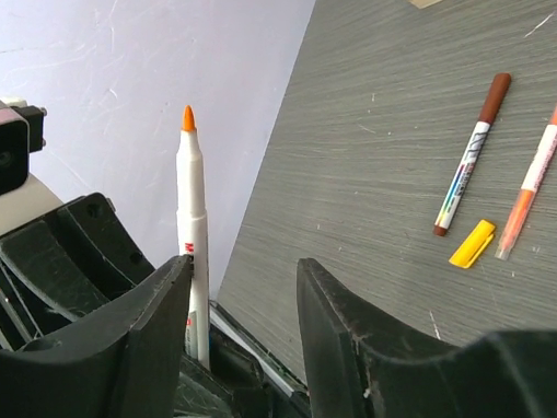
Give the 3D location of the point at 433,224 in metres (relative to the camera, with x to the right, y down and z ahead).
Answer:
(0.135, 0.014, 0.384)

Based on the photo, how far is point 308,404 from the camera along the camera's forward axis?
0.448 meters

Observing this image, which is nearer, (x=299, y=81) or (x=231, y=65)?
(x=299, y=81)

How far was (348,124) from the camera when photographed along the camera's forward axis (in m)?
0.543

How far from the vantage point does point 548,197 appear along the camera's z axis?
0.308m

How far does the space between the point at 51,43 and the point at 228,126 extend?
0.991 feet

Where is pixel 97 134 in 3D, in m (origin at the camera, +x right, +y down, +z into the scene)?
(-0.285, -0.119, 0.662)

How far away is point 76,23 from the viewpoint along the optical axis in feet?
2.060

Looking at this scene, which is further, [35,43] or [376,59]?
[35,43]

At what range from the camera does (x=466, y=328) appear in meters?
0.328

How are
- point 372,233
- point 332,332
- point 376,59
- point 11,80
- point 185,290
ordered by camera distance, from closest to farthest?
point 332,332 < point 185,290 < point 372,233 < point 376,59 < point 11,80

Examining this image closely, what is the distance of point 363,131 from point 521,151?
0.200 m

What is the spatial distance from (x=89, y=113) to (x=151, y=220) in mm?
198

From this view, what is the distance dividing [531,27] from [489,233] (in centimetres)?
17.4

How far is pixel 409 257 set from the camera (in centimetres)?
39.5

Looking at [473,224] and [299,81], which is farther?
[299,81]

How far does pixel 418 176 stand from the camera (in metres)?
0.416

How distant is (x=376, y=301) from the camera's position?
0.413m

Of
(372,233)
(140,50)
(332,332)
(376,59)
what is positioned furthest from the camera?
(140,50)

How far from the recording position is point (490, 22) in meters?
0.399

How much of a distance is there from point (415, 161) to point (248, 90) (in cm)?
42.0

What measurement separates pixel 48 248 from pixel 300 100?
0.548 m

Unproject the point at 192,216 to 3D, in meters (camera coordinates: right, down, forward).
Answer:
(-0.029, 0.002, 0.143)
